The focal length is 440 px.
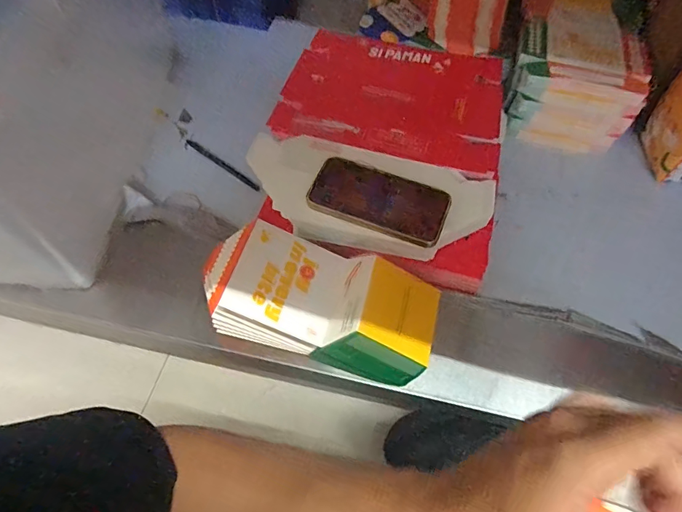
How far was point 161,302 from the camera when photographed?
0.673 m

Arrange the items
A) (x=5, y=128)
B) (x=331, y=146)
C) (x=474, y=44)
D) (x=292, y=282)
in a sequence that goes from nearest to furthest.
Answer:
1. (x=292, y=282)
2. (x=331, y=146)
3. (x=474, y=44)
4. (x=5, y=128)

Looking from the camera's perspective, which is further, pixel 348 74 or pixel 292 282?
pixel 348 74

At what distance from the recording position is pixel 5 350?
0.745 metres

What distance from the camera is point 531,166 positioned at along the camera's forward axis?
0.645 metres

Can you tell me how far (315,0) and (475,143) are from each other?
0.538 metres

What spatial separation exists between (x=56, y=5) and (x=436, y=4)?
0.591 metres

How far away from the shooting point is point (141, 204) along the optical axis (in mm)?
619

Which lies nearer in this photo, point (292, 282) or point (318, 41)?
point (292, 282)

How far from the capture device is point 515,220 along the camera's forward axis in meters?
0.608

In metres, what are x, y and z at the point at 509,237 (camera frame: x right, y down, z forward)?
(0.233, -0.026, 0.598)

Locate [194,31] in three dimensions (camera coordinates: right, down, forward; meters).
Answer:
(-0.251, -0.386, 0.767)

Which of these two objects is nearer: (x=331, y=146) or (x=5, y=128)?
(x=331, y=146)

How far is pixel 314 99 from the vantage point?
601 mm

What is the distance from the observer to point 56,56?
0.755m

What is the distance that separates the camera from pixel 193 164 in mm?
677

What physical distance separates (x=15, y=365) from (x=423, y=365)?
709mm

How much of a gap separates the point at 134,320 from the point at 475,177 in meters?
0.522

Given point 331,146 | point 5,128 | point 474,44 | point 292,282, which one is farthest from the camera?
point 5,128

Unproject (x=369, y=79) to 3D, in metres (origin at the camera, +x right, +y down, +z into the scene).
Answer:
(0.042, -0.251, 0.625)

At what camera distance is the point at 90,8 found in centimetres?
73.3

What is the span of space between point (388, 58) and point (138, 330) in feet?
1.806

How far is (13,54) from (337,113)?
0.525 m
